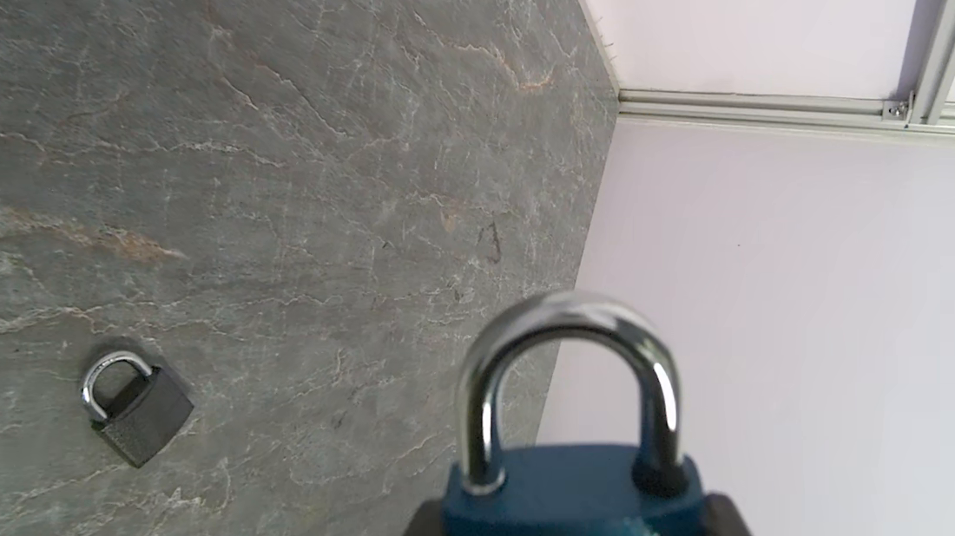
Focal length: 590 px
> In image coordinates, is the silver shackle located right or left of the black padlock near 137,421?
right
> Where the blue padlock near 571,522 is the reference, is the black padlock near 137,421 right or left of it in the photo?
left
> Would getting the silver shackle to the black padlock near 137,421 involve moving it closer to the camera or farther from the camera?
farther
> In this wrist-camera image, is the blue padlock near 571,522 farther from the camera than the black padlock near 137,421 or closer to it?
closer
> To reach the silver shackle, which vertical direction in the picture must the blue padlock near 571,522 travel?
up
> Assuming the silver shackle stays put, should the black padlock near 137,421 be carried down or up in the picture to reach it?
up
